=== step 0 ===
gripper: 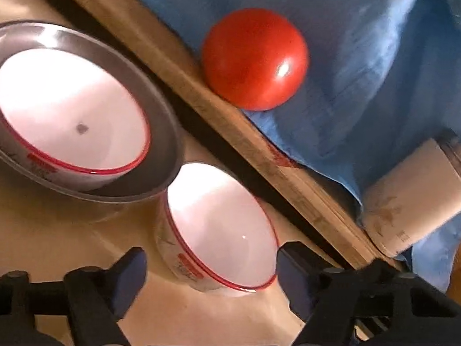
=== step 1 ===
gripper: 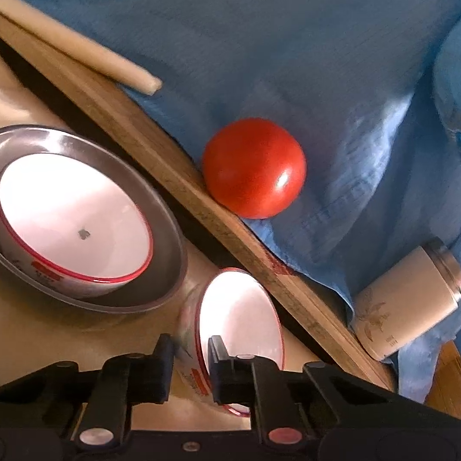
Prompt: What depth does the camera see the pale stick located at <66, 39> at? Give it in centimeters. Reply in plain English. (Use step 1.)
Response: It's roughly 20.0 cm from the lens.

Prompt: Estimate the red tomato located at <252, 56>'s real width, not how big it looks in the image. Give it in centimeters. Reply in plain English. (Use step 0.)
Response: About 6.8 cm.

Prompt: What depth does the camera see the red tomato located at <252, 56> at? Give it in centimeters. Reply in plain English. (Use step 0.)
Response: The camera is 19.2 cm from the red tomato located at <252, 56>.

